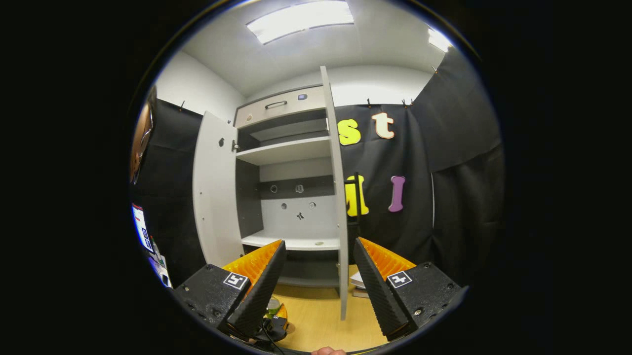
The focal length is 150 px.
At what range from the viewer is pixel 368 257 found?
105mm

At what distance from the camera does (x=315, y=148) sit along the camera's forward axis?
2.125 feet

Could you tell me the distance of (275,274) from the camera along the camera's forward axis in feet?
0.332

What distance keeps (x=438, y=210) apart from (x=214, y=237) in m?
1.494

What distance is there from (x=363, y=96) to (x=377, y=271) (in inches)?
60.12

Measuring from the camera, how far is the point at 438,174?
0.879 metres

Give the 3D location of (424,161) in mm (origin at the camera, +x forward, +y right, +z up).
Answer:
(991, 930, 271)

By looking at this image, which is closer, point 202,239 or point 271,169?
point 202,239

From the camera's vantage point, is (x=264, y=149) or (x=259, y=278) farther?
(x=264, y=149)

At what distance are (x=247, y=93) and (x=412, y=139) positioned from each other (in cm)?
190.0

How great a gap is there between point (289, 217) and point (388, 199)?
725 millimetres

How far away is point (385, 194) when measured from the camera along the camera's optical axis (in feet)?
3.351

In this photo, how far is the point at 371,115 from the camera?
1050 millimetres

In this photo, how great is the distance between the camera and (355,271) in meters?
0.733

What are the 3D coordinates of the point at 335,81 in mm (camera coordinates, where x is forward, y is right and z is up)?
(1143, 199, 1310)

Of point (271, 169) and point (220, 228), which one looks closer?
point (220, 228)

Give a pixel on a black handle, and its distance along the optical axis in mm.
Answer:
(357,196), 977 mm

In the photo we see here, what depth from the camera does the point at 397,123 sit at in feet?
3.356
